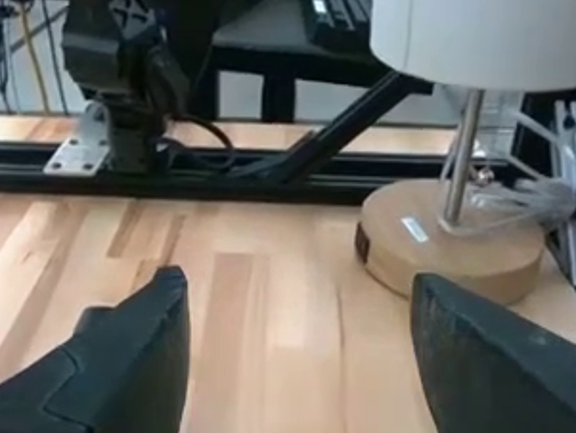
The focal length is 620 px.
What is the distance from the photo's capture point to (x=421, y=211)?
0.512 m

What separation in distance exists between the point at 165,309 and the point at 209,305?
365mm

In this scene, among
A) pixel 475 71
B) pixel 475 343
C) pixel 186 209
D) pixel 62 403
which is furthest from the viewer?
pixel 186 209

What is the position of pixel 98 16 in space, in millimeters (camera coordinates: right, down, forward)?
(-152, -160, 481)

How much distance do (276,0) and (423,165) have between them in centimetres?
49.6

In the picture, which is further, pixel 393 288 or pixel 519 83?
pixel 393 288

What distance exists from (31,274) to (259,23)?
55.5 cm

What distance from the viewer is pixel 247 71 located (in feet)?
2.786

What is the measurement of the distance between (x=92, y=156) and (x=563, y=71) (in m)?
0.416

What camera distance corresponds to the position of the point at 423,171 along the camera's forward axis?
2.036 ft

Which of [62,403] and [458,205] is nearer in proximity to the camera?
[62,403]

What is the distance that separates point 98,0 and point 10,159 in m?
0.209

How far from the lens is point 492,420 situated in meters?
0.081

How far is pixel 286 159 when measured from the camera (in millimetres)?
576

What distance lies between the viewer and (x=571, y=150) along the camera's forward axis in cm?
50.3

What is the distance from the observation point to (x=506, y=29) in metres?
0.340

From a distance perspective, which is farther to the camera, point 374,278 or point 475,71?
point 374,278

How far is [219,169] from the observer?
0.589 m

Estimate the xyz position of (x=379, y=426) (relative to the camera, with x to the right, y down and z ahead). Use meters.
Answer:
(0.052, 0.120, 0.365)

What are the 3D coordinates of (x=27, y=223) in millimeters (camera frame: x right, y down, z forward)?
(-226, 6, 524)

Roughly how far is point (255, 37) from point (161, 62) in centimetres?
34.8

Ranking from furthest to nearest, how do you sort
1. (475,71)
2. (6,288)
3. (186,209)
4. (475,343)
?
1. (186,209)
2. (6,288)
3. (475,71)
4. (475,343)

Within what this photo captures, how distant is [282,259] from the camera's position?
50.0 centimetres
